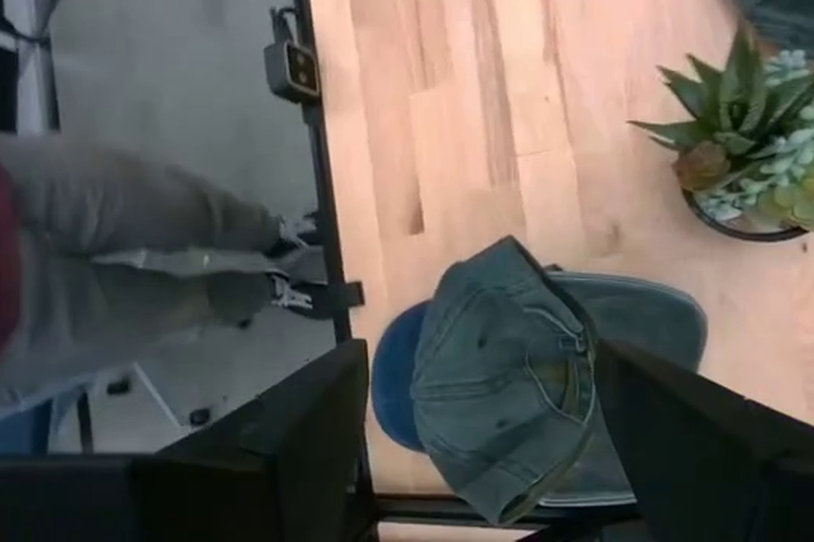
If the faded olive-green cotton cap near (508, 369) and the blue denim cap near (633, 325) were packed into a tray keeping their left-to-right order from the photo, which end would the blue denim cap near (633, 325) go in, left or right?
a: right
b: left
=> a: right
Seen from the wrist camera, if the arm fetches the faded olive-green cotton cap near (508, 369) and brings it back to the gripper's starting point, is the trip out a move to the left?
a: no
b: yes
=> a: no
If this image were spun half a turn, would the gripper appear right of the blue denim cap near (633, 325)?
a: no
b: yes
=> b: yes
